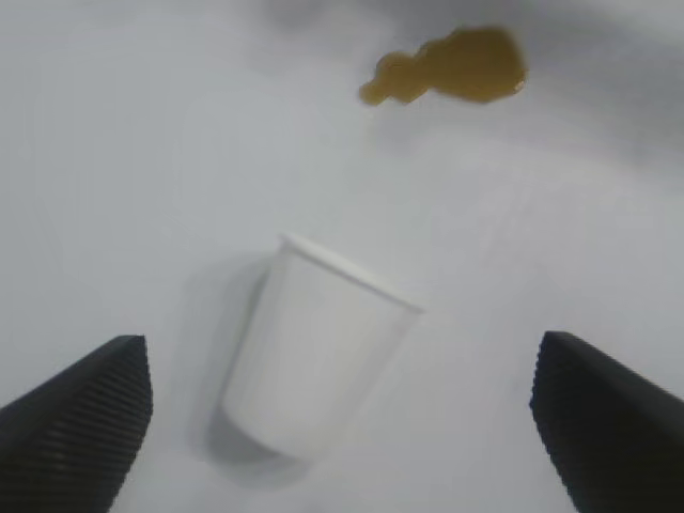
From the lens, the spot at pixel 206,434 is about 25.1 cm away.
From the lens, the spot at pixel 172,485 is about 24.8 cm away.
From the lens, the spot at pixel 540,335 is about 25.6 cm away.
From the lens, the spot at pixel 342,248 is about 26.5 cm away.
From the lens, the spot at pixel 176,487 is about 24.8 cm away.
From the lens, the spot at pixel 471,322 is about 25.7 cm away.
